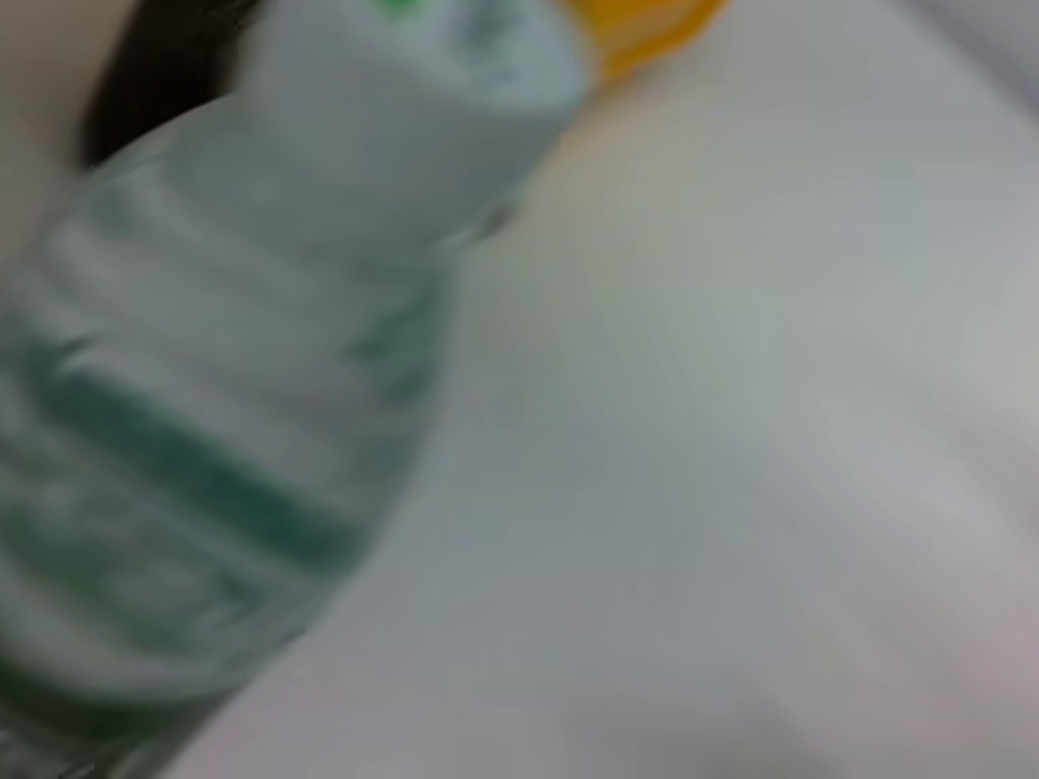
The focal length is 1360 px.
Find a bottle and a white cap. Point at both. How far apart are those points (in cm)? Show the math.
Bottle: at (171, 443), depth ≈ 15.0 cm
White cap: at (414, 66), depth ≈ 12.5 cm
Offset across the image ≈ 4.7 cm
Depth offset = 15.0 - 12.5 = 2.5 cm
Total distance = √(offset across the image² + depth offset²) = √(4.7² + 2.5²) = 5.3 cm
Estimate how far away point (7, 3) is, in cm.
38.5
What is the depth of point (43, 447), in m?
0.155
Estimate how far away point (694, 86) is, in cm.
56.5
